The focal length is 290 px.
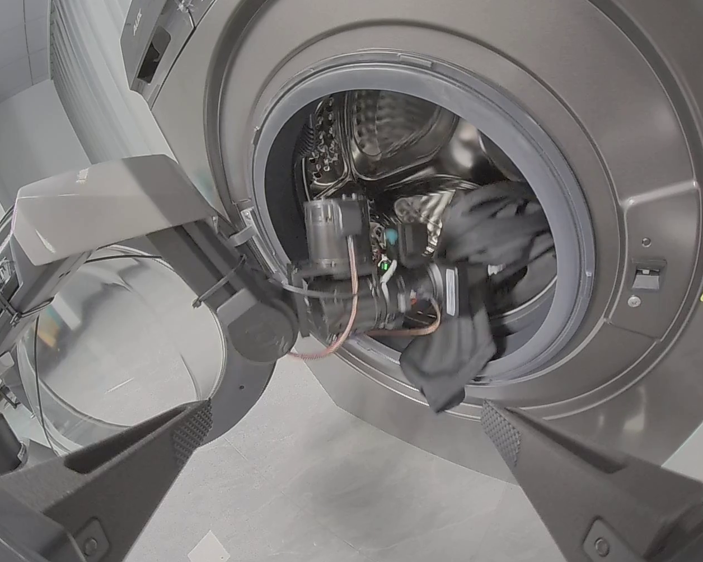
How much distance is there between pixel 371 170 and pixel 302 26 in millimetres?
405

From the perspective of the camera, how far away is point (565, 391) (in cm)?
21.9

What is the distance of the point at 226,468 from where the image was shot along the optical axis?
0.65 m

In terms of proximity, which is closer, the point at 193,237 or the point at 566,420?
the point at 193,237

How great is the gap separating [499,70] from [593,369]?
222mm

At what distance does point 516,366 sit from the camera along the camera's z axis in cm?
23.7

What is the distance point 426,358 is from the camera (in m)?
0.30

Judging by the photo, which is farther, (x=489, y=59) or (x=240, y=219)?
(x=240, y=219)

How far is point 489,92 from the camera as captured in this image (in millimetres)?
121

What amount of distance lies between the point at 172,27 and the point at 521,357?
436 mm

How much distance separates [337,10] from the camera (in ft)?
0.42

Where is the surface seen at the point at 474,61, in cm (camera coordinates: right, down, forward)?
(6.3, -10.8, 11.6)

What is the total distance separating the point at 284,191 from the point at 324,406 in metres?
0.59

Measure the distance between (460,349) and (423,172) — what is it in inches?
12.62

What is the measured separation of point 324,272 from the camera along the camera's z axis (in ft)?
0.79

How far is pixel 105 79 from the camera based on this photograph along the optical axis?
4.103 feet

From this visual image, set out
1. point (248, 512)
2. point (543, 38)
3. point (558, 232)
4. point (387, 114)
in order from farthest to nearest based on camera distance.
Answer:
1. point (248, 512)
2. point (387, 114)
3. point (558, 232)
4. point (543, 38)

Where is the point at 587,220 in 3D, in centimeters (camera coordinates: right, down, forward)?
(12.8, -3.0, 13.0)

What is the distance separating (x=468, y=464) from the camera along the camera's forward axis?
0.46 m

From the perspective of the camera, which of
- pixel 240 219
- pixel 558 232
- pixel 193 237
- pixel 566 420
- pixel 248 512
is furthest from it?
pixel 248 512

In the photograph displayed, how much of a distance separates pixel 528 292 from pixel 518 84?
23.7cm

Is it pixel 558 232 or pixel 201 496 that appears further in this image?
pixel 201 496

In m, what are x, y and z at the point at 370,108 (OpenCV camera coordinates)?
(0.035, -0.301, 0.458)
